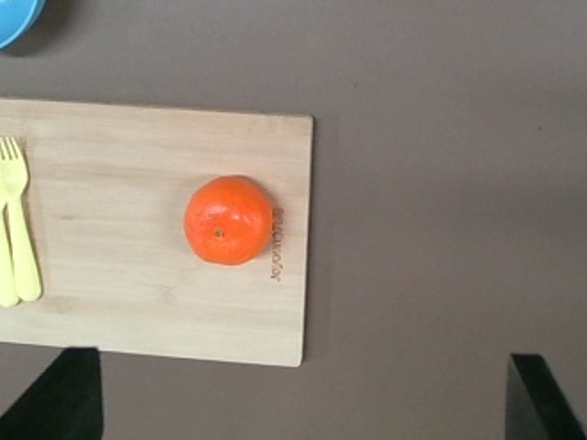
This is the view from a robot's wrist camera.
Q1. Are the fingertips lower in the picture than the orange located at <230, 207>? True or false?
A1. True

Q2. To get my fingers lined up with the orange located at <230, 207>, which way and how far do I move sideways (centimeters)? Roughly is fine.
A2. 9 centimetres left

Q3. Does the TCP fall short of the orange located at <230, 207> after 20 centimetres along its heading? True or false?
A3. True

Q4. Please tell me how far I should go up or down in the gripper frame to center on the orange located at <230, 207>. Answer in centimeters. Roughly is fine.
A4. 4 centimetres down

